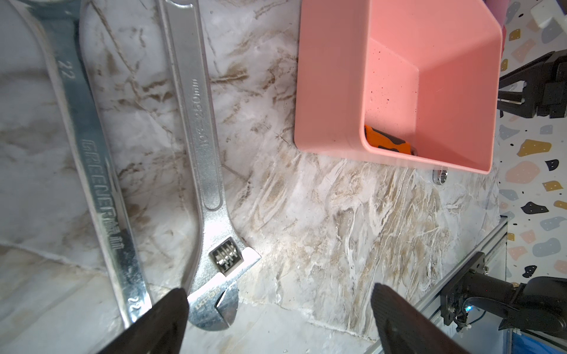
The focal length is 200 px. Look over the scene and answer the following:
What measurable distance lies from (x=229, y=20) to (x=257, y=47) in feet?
0.087

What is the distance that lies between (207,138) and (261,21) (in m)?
0.108

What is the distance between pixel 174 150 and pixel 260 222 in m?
0.087

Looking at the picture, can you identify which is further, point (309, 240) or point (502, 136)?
point (502, 136)

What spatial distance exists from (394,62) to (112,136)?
1.015 ft

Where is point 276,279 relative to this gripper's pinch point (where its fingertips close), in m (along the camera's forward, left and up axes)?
(0.095, 0.004, -0.036)

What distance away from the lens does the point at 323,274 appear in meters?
0.220

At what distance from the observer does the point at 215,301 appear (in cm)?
14.9

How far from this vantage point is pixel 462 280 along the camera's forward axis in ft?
1.319

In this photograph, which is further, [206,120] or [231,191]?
[231,191]

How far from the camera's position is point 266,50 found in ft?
0.566

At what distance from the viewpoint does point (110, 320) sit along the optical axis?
0.419 ft

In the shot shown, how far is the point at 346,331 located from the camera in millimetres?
245

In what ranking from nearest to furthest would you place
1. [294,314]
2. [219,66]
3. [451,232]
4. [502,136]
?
[219,66] < [294,314] < [451,232] < [502,136]

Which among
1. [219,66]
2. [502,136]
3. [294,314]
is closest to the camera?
[219,66]

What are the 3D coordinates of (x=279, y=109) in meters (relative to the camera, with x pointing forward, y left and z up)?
(0.182, 0.001, 0.063)

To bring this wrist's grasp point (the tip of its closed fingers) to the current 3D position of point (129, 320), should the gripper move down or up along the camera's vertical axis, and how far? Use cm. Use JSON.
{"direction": "down", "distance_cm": 3.5}

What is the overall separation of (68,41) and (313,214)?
0.687ft

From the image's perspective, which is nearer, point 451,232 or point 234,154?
point 234,154

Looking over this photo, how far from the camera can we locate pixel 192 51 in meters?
0.138

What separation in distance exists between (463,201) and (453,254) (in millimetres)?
104

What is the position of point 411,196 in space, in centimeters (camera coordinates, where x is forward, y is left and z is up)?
(30.5, -20.1, -1.9)

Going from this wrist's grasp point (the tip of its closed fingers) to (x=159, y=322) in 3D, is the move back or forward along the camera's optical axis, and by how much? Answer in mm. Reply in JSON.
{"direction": "back", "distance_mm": 22}

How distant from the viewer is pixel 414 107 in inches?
11.35

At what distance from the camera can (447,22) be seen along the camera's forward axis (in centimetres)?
21.2

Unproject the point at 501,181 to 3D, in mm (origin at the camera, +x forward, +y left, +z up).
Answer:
(546, -608, 5)

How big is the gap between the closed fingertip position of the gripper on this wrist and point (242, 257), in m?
0.070
